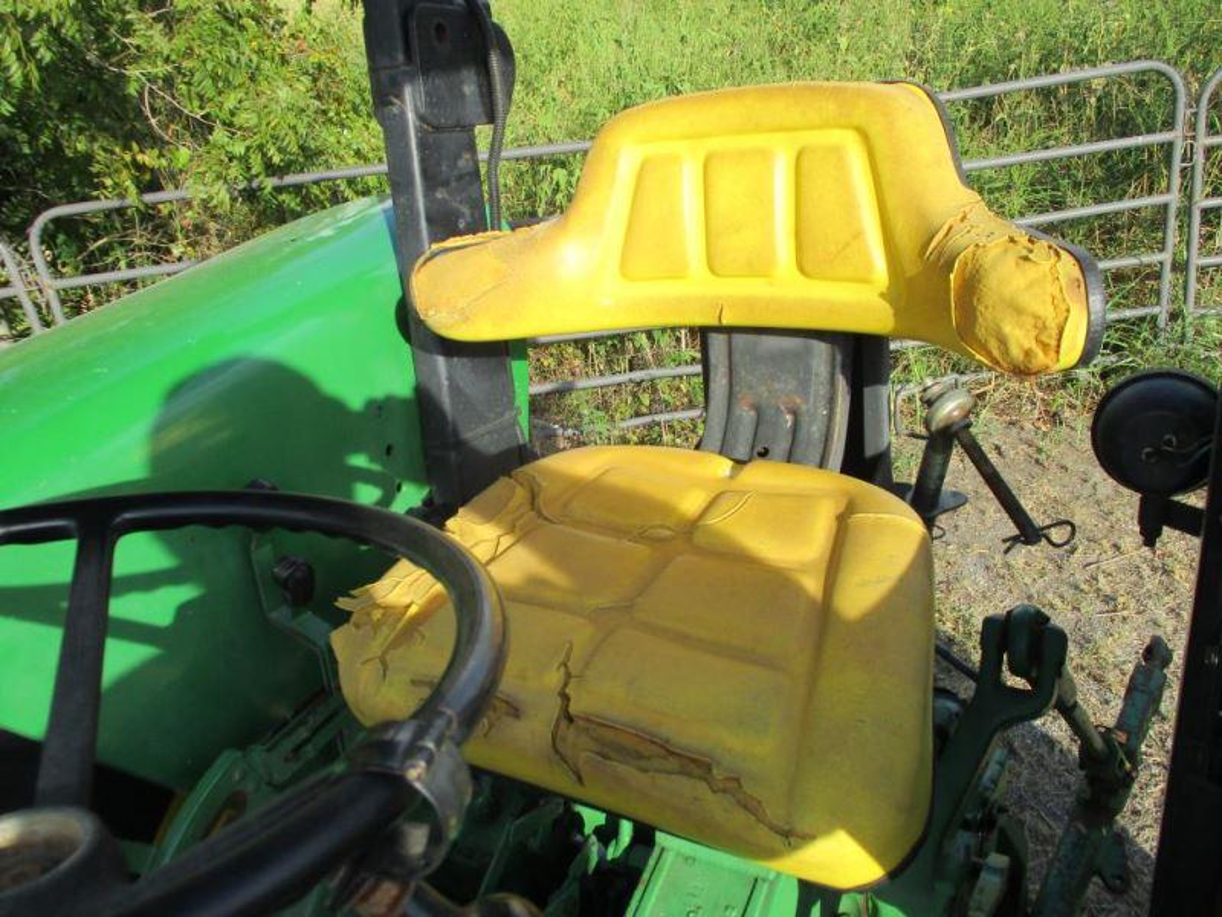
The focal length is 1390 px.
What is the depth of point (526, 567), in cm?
108.0
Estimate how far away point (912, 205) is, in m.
1.130
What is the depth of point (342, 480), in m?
1.177
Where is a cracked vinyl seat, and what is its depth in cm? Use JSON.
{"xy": [723, 555], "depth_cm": 108.7}
